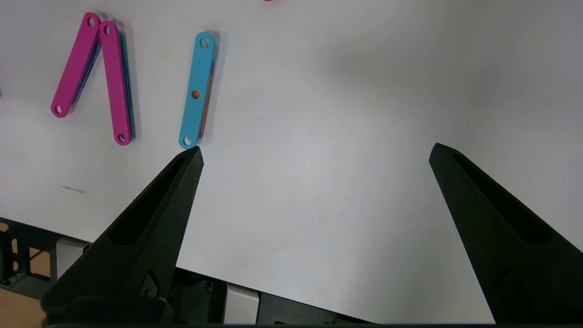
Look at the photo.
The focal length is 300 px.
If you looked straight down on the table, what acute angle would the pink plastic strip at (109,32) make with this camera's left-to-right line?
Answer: about 89 deg
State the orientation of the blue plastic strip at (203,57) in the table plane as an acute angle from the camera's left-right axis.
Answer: about 74 deg
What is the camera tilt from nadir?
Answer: about 19 deg
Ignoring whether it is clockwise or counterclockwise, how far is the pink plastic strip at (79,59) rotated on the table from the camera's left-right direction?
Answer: about 53 deg
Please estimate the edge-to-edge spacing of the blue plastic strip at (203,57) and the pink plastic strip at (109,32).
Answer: about 6.3cm
